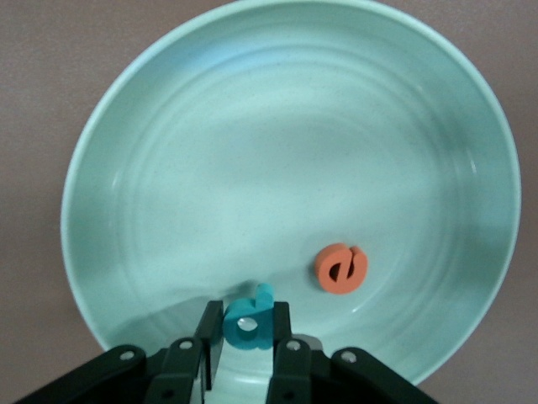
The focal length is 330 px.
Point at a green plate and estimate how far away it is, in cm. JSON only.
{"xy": [281, 130], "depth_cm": 14.7}
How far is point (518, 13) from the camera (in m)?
0.148
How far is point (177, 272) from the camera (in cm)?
15.9
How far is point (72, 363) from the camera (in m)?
0.172
